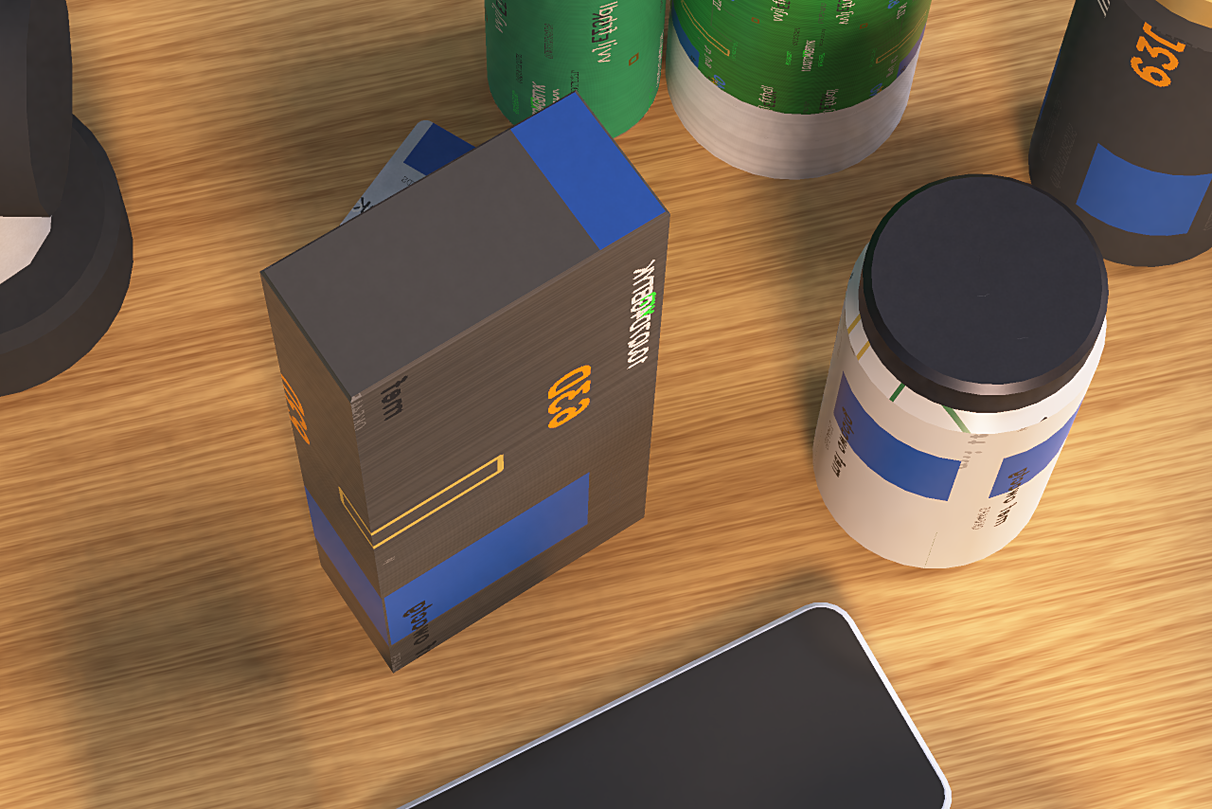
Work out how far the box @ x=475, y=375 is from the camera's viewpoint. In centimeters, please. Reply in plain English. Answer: 65.4 centimetres, roughly.
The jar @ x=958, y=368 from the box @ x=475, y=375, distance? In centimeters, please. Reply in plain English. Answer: 12.7 centimetres or so.
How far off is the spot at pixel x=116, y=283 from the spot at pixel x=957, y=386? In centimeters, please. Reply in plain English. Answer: Somewhere around 26.2 centimetres.
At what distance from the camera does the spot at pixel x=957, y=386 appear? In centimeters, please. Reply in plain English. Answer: It's about 70.2 centimetres away.
